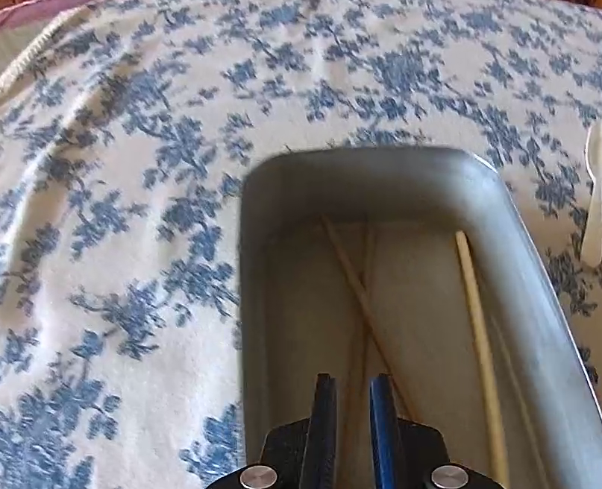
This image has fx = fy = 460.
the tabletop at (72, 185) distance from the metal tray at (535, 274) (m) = 0.289
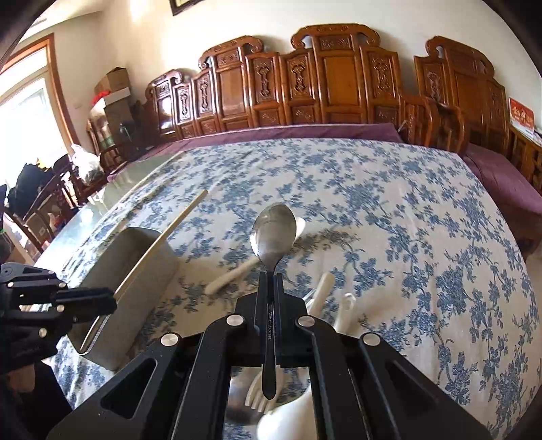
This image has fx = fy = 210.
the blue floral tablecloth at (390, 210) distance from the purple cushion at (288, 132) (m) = 0.872
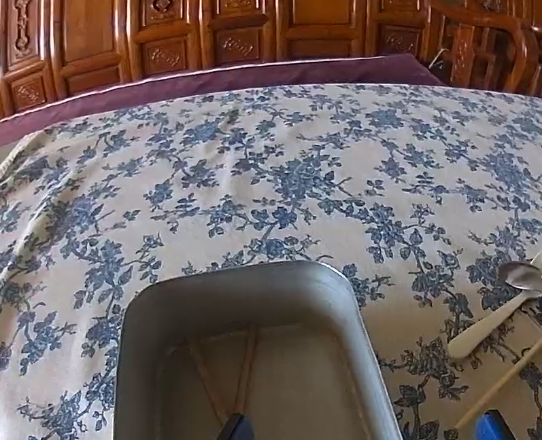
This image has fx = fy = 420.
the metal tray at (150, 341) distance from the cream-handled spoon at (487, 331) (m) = 0.212
